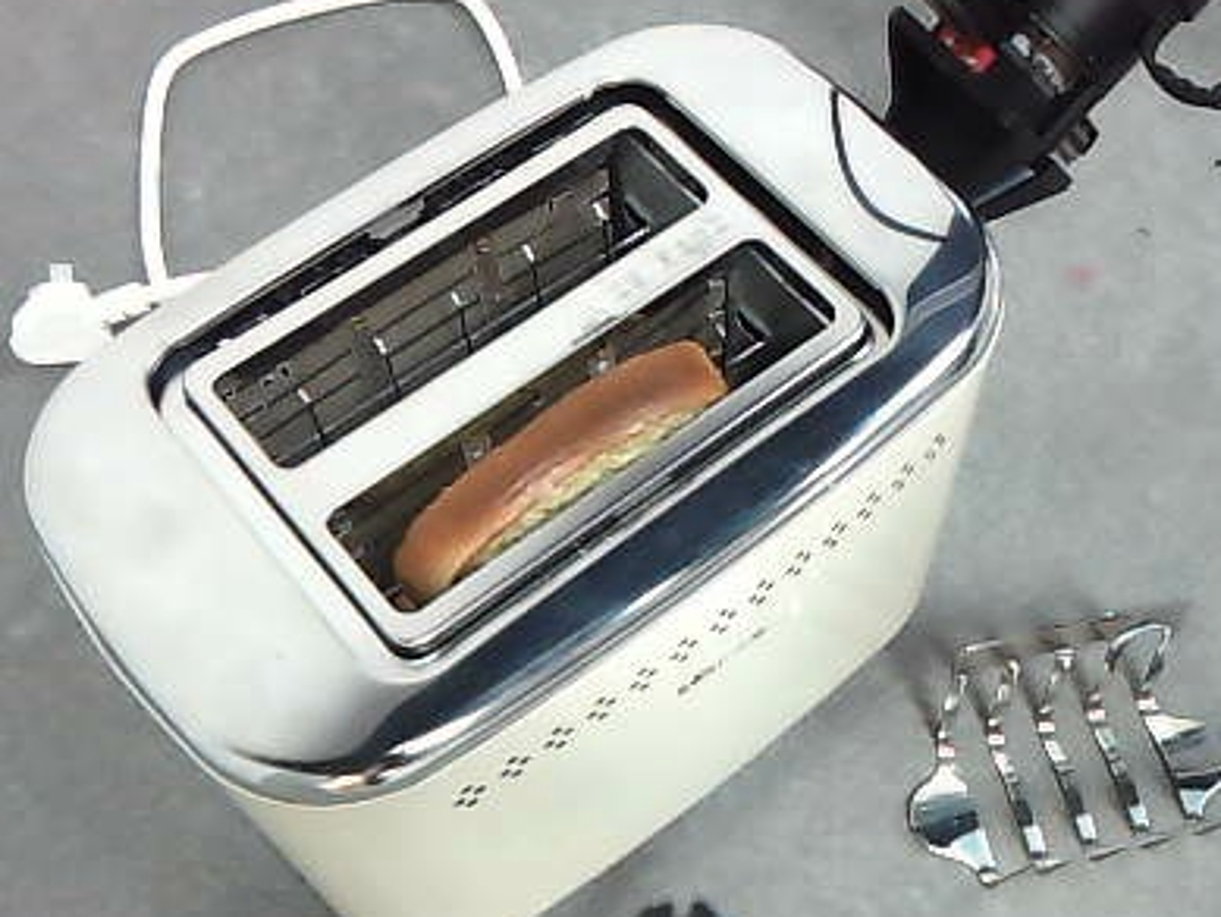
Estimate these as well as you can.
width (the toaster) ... 9.7 inches
